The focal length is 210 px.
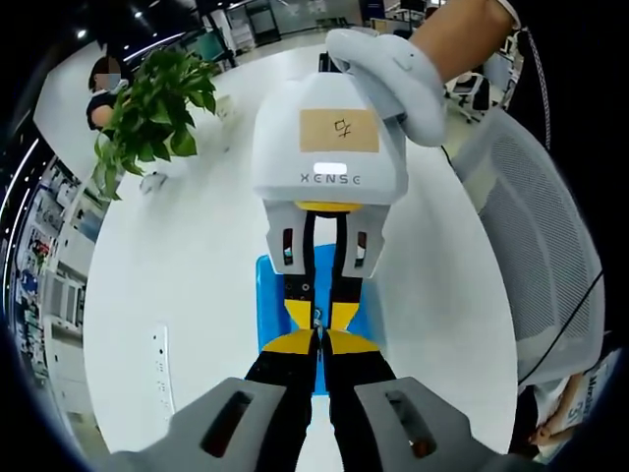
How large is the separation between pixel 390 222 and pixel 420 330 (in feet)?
0.533

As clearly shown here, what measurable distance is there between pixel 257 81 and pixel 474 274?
3.385ft

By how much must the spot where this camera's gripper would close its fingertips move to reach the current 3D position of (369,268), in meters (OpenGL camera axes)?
(0.033, 0.035, -0.030)

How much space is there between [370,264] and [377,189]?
9.2 centimetres

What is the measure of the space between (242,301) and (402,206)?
0.287 metres

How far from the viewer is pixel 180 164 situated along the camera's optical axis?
0.478 meters

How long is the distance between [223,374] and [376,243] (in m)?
0.284

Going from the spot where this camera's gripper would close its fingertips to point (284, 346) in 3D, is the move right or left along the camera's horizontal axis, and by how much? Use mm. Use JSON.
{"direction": "left", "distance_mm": 20}

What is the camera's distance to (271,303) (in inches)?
9.93

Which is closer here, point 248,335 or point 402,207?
point 248,335

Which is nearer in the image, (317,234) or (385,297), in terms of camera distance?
(385,297)

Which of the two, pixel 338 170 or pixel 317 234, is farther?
pixel 317 234

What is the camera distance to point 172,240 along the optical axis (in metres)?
0.365

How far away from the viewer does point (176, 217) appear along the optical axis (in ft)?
1.292

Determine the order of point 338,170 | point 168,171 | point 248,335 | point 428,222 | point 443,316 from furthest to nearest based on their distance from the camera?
point 168,171 → point 428,222 → point 248,335 → point 443,316 → point 338,170

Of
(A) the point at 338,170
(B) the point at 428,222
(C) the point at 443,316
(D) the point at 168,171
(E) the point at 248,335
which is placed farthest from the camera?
(D) the point at 168,171

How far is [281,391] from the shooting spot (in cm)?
5.2

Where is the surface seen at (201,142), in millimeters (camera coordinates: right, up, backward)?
(-365, 296, -528)

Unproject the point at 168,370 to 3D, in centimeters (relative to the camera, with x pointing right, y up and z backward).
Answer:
(-26.7, -23.8, -23.8)

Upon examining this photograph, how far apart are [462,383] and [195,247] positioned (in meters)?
0.491

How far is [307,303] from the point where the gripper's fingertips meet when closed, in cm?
4.1

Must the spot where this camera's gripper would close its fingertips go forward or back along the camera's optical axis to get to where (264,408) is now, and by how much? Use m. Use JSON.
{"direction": "back", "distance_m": 0.073}

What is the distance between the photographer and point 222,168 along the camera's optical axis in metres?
0.434

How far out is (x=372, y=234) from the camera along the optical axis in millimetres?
138

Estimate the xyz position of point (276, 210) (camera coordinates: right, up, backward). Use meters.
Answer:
(-0.028, 0.017, -0.135)

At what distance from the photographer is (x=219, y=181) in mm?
413

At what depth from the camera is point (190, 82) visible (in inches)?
10.95
